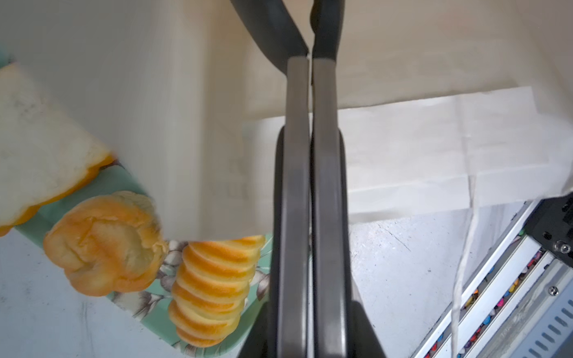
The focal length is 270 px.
Input: Farther one, the spot at pixel (210, 324) or the spot at pixel (343, 276)? Answer in JSON.
Output: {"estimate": "spot at pixel (210, 324)"}
Input: Farther one, the spot at pixel (36, 339) or the spot at pixel (38, 170)? Answer in JSON.
Output: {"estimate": "spot at pixel (36, 339)"}
Input: Give the depth of the spot at pixel (78, 195) relative to the camera. I need it in metres. Answer in JSON.
Output: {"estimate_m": 0.283}
Input: Give me the range from the camera to the spot at pixel (30, 344). I need it in metres. Answer in JSON.
Output: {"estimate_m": 0.324}
Input: Camera distance of the spot at pixel (87, 321)? I need it in metres. Answer in JSON.
Output: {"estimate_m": 0.315}
Input: How far is the spot at pixel (87, 321) away from the spot at pixel (210, 324)? I need it in metres. Answer in JSON.
Output: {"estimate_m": 0.149}
